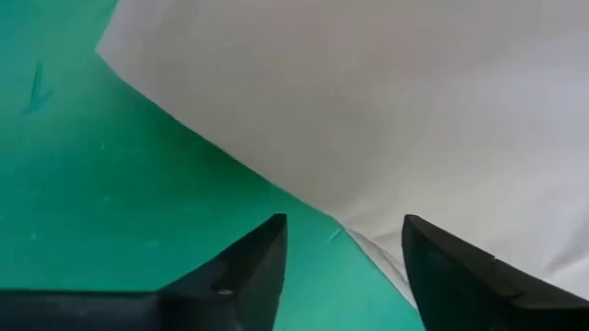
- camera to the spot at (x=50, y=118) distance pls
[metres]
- 0.101 m
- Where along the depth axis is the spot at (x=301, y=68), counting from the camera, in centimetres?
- 11.9 cm
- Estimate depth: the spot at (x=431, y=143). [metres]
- 0.144 m
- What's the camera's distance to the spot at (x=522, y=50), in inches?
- 5.8 in
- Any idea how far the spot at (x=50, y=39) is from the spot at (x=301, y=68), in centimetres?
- 7.6 cm
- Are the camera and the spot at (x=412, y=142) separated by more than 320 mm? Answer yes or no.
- No
